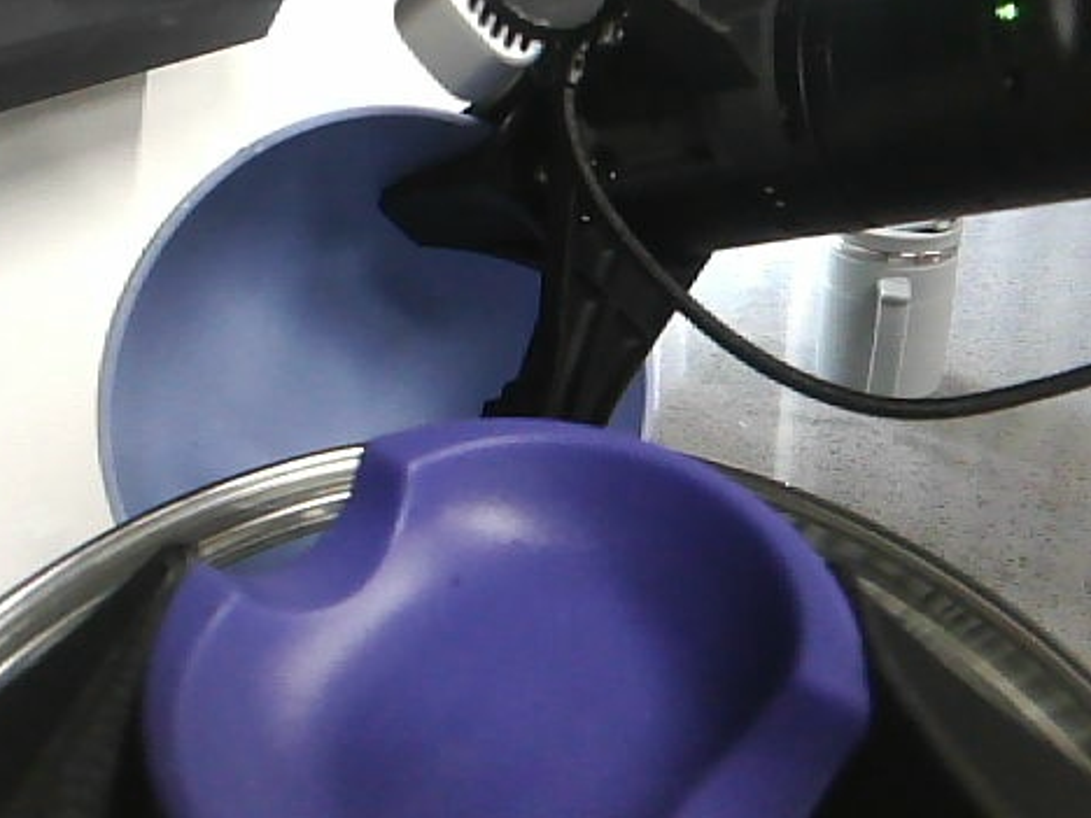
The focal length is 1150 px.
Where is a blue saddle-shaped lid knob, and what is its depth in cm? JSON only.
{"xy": [555, 679], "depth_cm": 9.7}
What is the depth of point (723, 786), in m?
0.086
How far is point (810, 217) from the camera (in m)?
0.247
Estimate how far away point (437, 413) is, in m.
0.348
